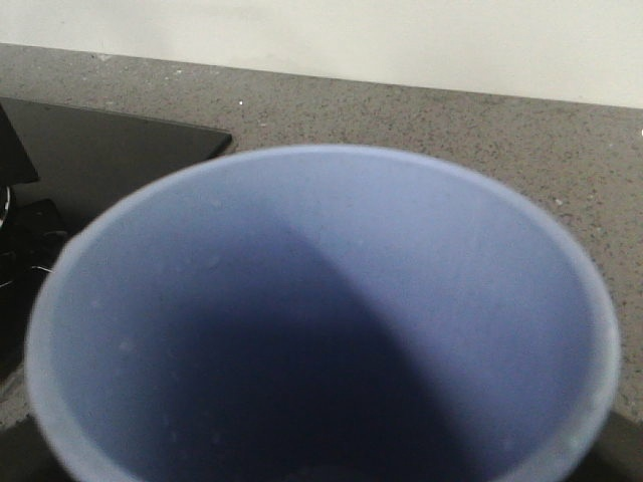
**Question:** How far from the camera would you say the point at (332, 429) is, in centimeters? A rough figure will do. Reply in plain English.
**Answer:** The depth is 13 centimetres.

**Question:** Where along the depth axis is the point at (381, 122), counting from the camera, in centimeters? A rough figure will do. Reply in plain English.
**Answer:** The depth is 34 centimetres.

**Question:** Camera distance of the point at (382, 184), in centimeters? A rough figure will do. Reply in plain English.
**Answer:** Looks like 10 centimetres.

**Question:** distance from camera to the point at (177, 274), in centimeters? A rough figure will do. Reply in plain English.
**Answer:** Close to 9 centimetres.

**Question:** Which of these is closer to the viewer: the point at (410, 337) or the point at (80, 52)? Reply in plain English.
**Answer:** Looks like the point at (410, 337).

